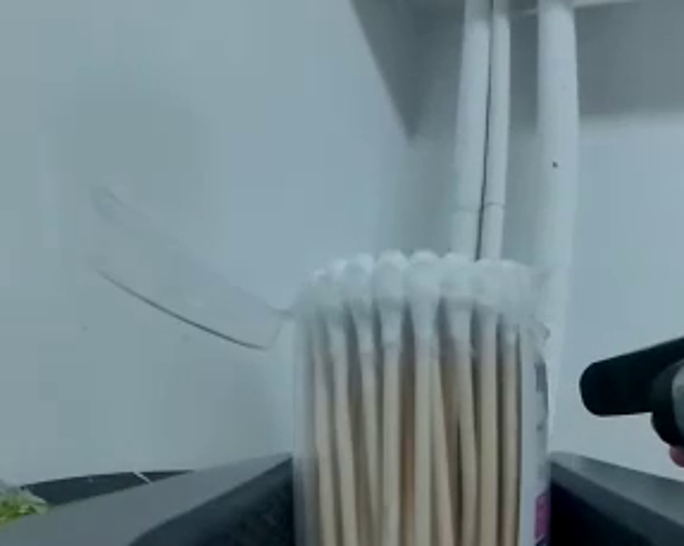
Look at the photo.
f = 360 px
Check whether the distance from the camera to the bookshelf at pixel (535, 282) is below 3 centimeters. I can't tell, because I don't see any bookshelf.
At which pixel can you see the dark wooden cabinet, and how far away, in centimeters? This image doesn't seem to have a dark wooden cabinet in it.
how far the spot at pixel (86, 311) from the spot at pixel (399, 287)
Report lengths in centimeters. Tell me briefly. About 60.4 centimeters.
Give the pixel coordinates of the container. (423, 487)
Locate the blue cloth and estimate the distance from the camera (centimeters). I can't see the blue cloth here.
